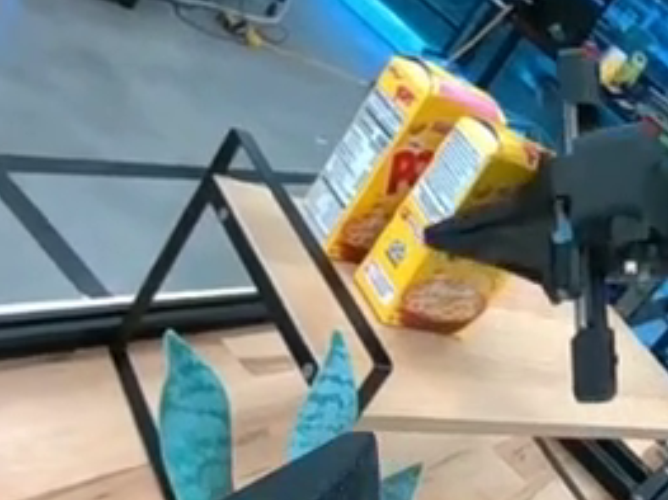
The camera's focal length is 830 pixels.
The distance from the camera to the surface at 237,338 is 672 mm.
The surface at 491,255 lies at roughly 434 mm from the camera.
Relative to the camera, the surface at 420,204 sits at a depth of 464 mm.
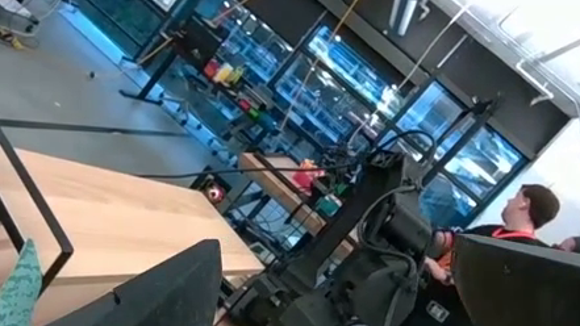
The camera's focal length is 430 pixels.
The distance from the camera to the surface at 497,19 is 3430 mm.
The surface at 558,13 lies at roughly 2965 mm from the camera.
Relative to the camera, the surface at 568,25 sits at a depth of 2981 mm.
